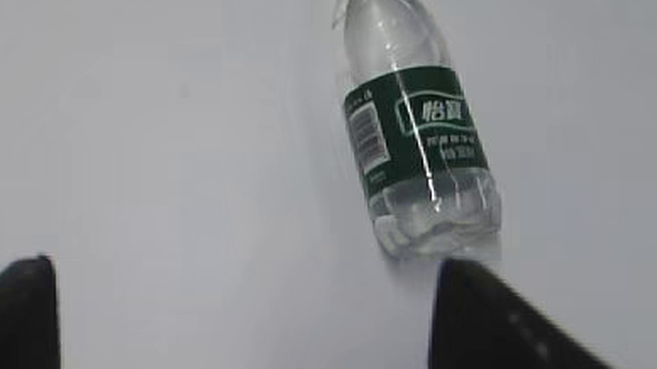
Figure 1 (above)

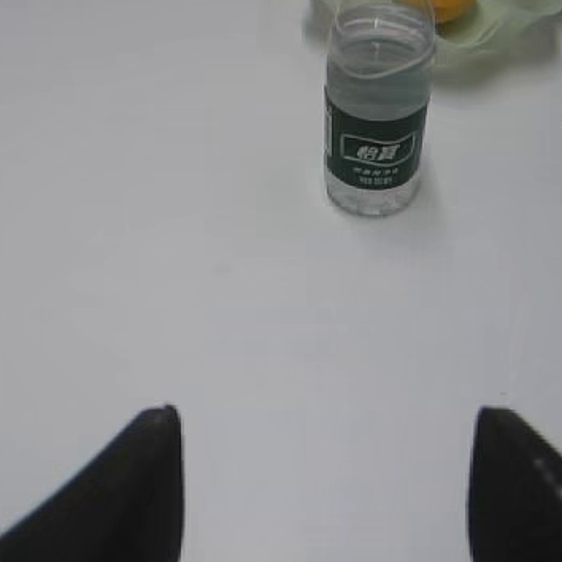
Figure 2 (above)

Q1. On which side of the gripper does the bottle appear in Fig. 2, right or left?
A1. right

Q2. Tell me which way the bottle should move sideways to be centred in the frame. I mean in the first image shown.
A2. left

